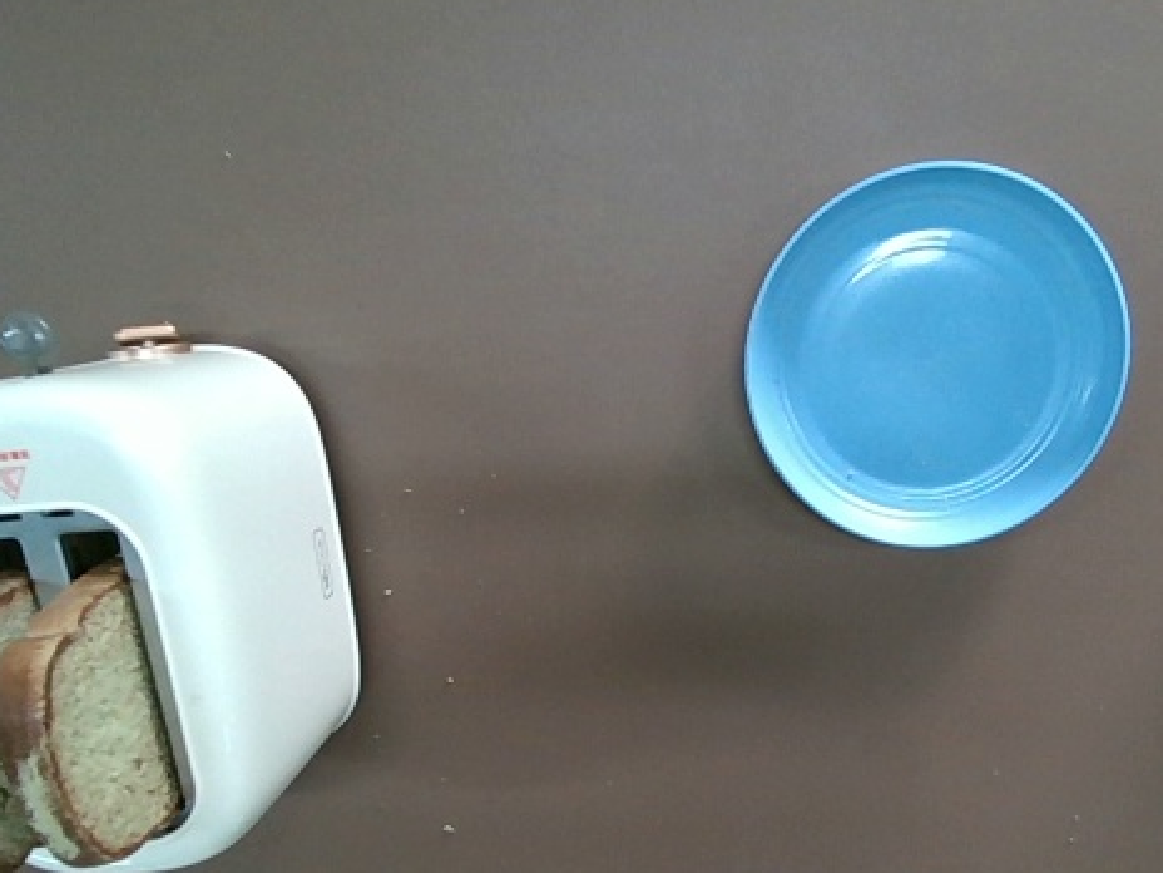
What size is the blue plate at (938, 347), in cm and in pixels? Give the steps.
Real size ≈ 19.8 cm
Edge pixels: (797, 494), (1077, 214)
Size in the image = sqrt((1077 - 797)^2 + (494 - 214)^2) = 396 px
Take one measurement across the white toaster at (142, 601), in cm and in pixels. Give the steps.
Real size ≈ 21.7 cm
Edge pixels: (61, 370), (228, 846)
Size in the image = sqrt((228 - 61)^2 + (846 - 370)^2) = 504 px
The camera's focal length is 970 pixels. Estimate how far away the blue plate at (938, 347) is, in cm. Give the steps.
Distance from the camera = focal length * real size / size in the image = 970 * 19.8 / 396 = 48.5 cm
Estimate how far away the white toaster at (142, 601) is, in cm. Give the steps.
Distance from the camera = focal length * real size / size in the image = 970 * 21.7 / 504 = 41.8 cm
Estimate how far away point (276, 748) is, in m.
0.459
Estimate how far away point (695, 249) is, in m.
0.513
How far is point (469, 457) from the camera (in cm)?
54.5
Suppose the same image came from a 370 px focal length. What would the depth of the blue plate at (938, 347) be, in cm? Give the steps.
Distance from the camera = focal length * real size / size in the image = 370 * 19.8 / 396 = 18.5 cm
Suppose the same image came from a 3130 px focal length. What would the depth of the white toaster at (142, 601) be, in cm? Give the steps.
Distance from the camera = focal length * real size / size in the image = 3130 * 21.7 / 504 = 134.8 cm
